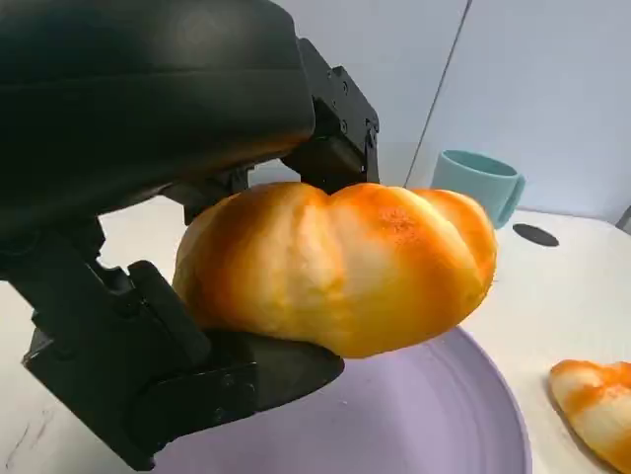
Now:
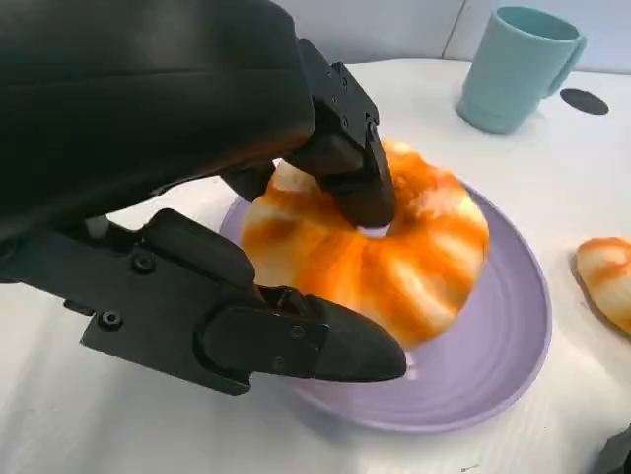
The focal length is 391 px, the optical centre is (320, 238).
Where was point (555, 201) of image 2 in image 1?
[520, 324]
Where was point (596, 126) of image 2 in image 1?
[550, 257]
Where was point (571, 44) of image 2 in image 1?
[511, 180]
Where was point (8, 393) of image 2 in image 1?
out of view
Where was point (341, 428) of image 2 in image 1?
out of view
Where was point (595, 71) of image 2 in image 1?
[541, 211]
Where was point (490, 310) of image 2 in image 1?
[460, 439]
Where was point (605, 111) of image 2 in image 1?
[556, 244]
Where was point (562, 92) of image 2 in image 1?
[514, 226]
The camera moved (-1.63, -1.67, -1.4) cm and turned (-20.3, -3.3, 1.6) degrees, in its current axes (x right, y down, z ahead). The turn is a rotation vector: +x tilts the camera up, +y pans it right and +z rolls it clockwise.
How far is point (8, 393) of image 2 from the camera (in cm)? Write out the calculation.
In image 1: out of view, so can't triangulate
Depth by eye ≈ 18.6 cm
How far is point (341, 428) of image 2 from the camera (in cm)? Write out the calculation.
In image 1: out of view, so can't triangulate
Depth by eye ≈ 19.8 cm
